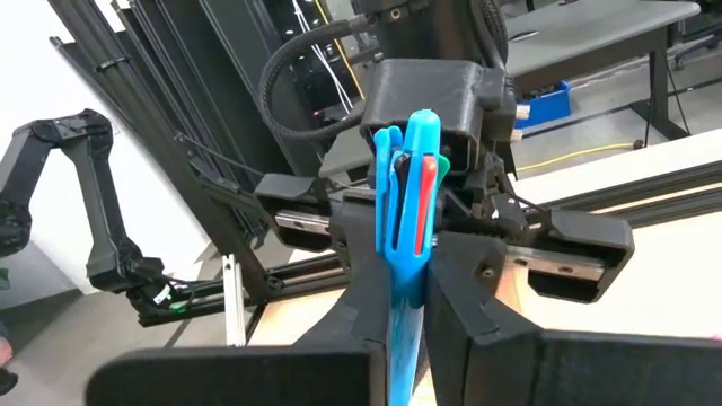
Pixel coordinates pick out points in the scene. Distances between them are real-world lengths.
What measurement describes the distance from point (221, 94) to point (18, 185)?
2031 mm

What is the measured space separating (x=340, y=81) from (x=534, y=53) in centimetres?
243.8

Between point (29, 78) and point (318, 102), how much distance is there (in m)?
1.92

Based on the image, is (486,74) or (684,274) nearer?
(486,74)

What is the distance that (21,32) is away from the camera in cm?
219.1

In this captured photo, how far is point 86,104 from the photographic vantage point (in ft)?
7.87

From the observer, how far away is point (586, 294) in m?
0.18

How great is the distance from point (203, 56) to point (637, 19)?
2.31m

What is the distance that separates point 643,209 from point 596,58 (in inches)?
14.78

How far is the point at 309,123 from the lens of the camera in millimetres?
3033

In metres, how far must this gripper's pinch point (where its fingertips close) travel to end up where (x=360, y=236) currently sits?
0.06

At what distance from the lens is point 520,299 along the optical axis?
1.364ft

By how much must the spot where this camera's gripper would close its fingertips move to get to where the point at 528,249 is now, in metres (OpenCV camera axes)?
(0.066, 0.004, 0.065)

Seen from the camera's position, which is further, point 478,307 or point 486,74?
point 486,74

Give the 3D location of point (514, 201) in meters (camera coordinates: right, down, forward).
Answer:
(0.075, -0.001, 0.186)

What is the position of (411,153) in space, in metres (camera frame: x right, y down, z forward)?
(0.011, -0.012, 0.089)

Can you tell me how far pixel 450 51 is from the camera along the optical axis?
0.18 meters

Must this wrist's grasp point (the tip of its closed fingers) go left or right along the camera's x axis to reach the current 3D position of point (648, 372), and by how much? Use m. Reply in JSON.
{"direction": "right", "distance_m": 0.017}

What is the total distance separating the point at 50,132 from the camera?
59.5 centimetres

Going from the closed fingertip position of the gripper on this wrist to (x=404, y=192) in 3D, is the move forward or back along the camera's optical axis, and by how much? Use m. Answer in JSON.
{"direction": "back", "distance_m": 0.018}

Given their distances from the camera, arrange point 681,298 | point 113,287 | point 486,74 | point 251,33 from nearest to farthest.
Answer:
point 486,74, point 681,298, point 113,287, point 251,33

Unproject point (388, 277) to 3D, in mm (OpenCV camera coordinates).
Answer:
(5, 17, 84)

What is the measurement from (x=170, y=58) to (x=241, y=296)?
2234 mm

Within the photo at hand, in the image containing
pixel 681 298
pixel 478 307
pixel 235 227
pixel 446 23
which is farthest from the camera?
pixel 235 227

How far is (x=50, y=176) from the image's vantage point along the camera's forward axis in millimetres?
2427

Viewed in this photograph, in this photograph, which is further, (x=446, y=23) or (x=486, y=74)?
(x=446, y=23)

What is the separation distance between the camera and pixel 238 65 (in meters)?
2.29
